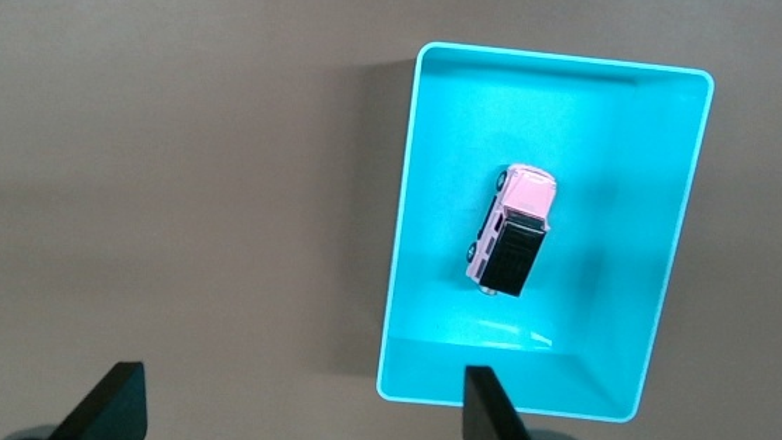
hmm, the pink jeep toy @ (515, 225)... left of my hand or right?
right
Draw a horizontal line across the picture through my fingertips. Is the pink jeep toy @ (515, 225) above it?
yes
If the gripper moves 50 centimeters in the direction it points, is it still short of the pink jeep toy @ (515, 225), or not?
no
